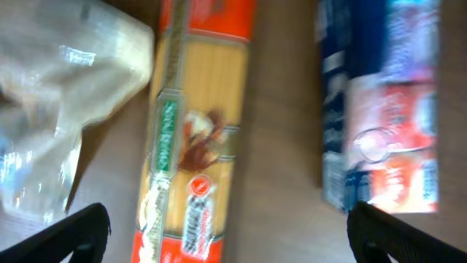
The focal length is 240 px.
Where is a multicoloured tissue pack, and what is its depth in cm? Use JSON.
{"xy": [378, 33], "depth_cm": 17.4}
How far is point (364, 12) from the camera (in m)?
0.177
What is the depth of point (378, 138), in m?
0.179
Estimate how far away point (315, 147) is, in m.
0.242
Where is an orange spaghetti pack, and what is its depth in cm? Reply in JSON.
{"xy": [206, 25], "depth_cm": 20.6}
